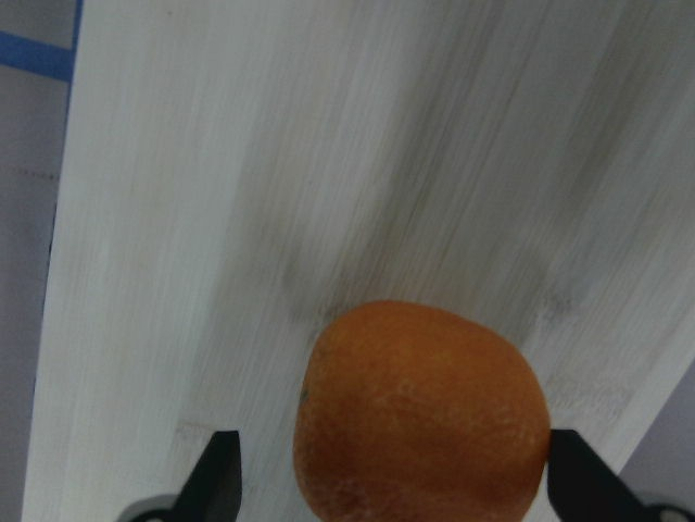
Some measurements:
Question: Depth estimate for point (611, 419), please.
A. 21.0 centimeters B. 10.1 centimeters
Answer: A. 21.0 centimeters

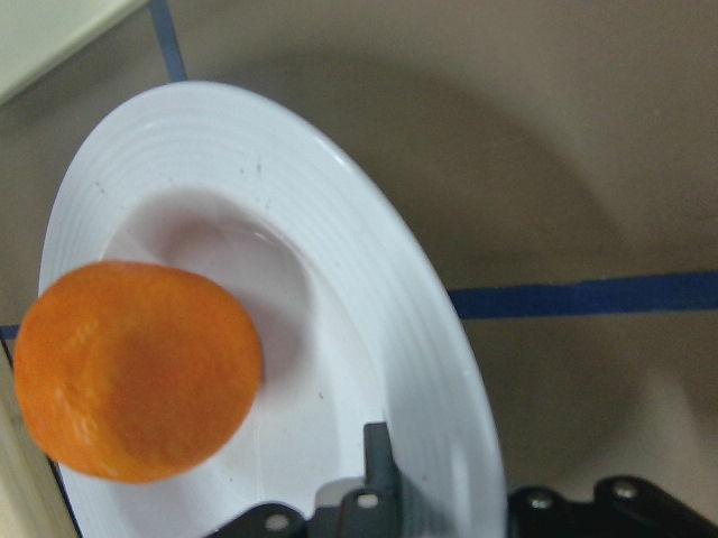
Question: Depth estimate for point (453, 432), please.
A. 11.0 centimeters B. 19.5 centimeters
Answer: A. 11.0 centimeters

